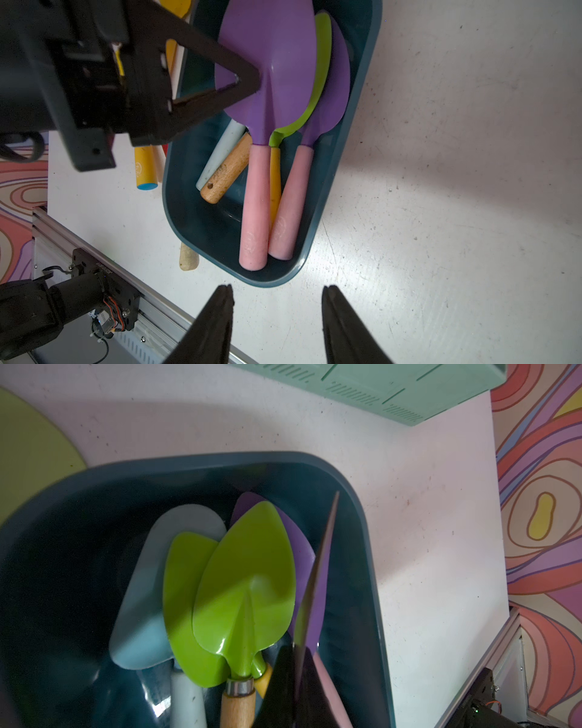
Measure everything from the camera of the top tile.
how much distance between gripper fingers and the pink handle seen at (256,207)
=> 9 centimetres.
